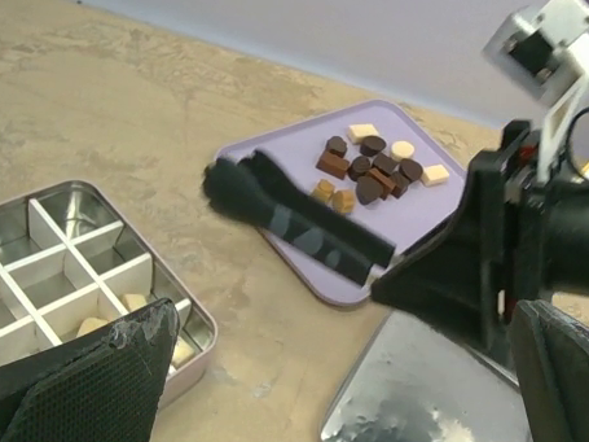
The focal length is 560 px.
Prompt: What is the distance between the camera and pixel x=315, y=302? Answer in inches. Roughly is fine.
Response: About 21 inches

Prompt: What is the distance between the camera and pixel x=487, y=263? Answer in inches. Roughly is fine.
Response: About 10 inches

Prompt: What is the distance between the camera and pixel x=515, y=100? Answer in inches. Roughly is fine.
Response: About 32 inches

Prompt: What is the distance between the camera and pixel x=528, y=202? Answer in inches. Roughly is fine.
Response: About 9 inches

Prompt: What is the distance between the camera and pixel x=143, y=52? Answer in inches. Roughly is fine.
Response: About 27 inches

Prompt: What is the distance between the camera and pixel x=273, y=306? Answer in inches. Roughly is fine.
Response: About 20 inches

